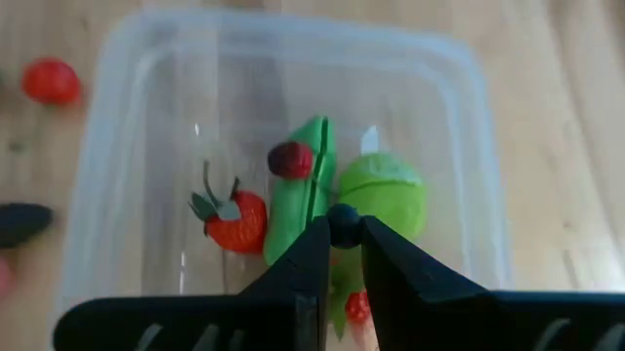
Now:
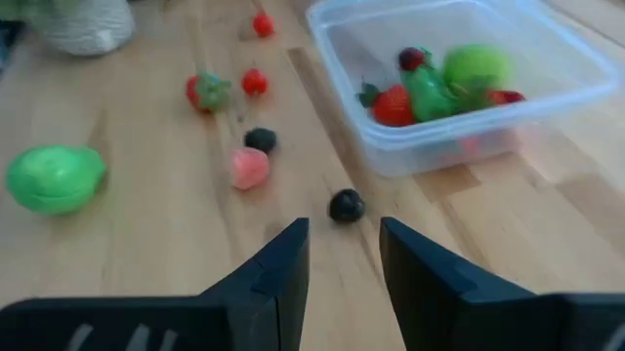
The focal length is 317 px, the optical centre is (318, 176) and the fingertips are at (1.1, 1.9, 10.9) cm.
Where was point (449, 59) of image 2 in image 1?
[343, 170]
